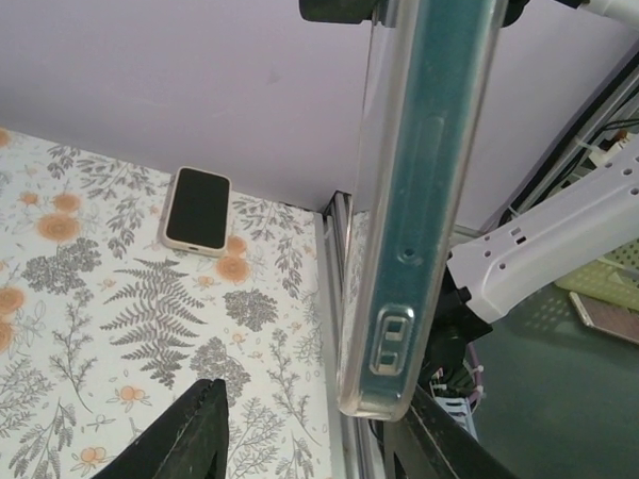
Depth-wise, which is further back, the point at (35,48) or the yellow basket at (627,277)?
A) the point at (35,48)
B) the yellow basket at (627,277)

B

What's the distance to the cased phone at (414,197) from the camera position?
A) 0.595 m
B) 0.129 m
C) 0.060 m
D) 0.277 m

C

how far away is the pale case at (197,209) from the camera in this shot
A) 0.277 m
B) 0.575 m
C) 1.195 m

B

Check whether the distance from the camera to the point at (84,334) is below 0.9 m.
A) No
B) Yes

B

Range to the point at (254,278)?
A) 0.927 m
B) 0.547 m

B

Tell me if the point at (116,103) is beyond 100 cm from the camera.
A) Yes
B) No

B

